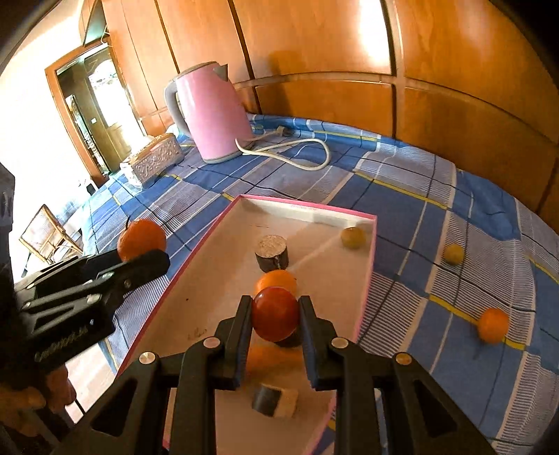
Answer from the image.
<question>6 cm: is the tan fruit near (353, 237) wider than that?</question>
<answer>no</answer>
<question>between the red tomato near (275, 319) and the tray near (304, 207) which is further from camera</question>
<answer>the tray</answer>
